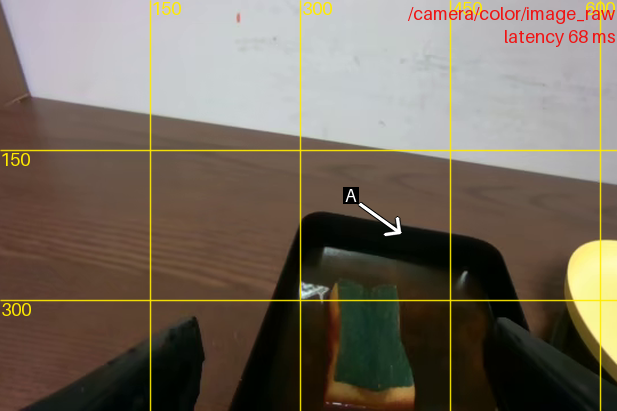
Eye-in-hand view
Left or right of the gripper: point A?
Right.
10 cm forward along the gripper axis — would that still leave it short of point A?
Yes.
